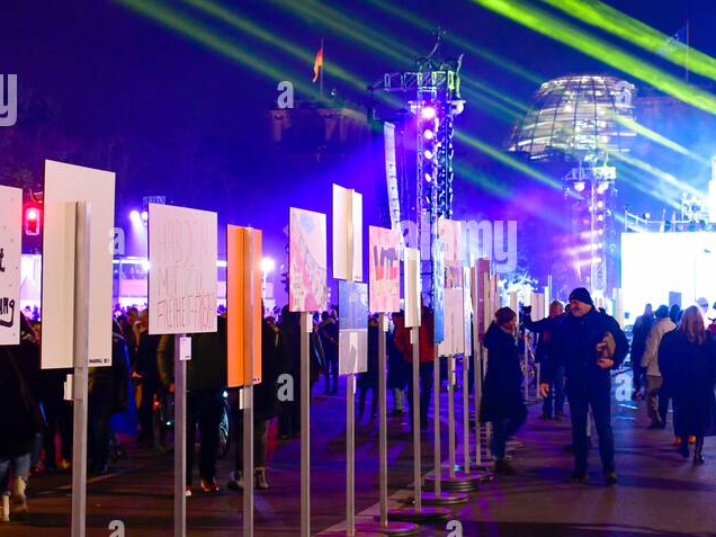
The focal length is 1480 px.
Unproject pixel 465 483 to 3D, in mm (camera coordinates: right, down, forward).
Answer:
(1170, 2342, 16091)

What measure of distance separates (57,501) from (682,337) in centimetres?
881

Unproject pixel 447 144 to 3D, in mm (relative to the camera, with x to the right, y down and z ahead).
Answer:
(3799, -5251, 62927)

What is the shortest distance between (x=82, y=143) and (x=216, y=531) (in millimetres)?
51816

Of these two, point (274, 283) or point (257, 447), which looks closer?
point (257, 447)

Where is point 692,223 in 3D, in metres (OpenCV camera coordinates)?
(17.82, -2.41, 78.11)

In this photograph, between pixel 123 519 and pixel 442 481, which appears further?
pixel 442 481

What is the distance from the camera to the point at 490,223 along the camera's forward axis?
78.4 metres

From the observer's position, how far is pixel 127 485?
16822mm

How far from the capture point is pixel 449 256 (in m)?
16.8

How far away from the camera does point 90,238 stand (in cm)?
755

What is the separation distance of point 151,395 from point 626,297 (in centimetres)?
4227

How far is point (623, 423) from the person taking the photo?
2657 centimetres

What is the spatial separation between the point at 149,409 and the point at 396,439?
12.9 feet

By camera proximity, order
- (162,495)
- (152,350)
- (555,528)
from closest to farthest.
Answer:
(555,528), (162,495), (152,350)

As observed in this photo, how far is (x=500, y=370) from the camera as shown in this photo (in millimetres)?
17673

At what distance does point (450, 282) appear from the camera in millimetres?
16780

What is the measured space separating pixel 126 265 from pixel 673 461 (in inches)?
1244

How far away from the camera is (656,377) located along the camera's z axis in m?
26.9

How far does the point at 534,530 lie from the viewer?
501 inches

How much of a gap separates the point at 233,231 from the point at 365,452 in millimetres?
11528

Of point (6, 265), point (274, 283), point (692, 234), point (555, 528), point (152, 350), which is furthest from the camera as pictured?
point (274, 283)
